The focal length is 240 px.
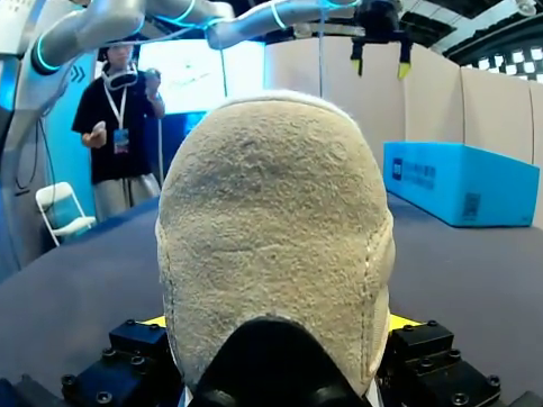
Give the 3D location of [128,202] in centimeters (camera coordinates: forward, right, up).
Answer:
(111.7, -77.4, 1.9)

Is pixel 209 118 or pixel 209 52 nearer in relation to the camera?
pixel 209 118

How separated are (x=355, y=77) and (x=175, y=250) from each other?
199.0cm

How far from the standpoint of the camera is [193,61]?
156.2 centimetres

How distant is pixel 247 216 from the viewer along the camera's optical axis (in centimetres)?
6.6

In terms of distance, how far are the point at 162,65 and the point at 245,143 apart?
6.585ft

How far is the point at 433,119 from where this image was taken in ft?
5.074

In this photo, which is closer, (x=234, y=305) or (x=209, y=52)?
(x=234, y=305)

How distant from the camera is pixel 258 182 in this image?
0.066m

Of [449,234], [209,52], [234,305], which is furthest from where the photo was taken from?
[209,52]

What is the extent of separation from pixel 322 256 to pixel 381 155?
1.860m

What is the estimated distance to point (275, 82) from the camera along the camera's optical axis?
1855mm

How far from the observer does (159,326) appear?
82 millimetres

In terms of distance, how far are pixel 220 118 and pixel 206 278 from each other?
0.048 metres

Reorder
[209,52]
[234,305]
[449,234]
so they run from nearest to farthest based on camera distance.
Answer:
[234,305] → [449,234] → [209,52]

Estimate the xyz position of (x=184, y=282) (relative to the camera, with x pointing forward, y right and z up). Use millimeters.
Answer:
(68, -27, -24)

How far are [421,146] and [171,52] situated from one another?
74.69 inches

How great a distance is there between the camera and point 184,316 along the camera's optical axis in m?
0.066

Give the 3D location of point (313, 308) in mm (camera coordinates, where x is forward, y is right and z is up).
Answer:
(60, 11, -29)

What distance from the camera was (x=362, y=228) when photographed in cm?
6.6

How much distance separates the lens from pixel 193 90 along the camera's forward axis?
1637mm

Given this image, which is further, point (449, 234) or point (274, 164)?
point (449, 234)
